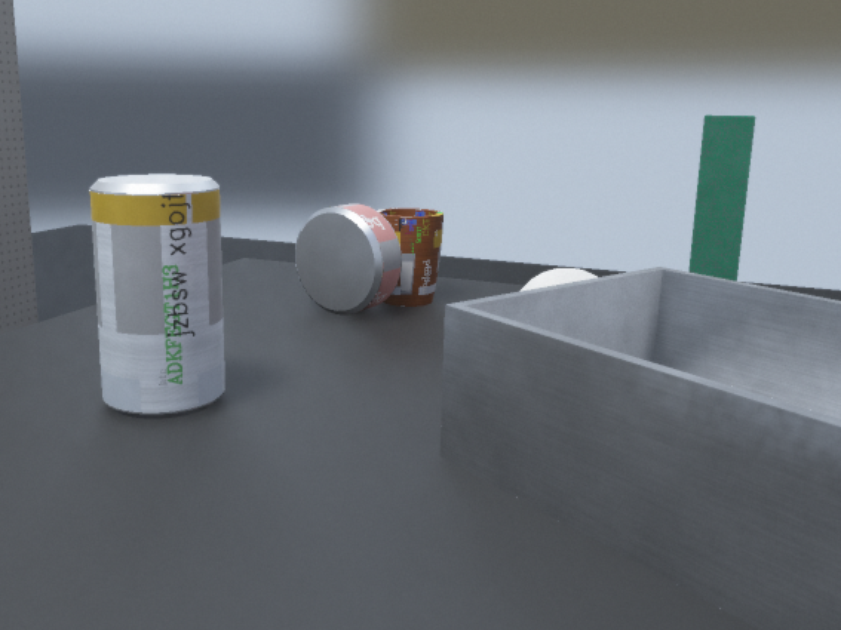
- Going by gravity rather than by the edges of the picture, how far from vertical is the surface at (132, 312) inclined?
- 0 degrees
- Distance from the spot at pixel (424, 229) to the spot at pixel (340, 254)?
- 7.5 cm
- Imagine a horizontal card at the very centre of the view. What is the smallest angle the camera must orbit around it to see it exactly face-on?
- 75 degrees
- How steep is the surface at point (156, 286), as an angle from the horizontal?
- 90 degrees
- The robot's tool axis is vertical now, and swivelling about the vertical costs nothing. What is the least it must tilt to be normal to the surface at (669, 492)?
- 90 degrees
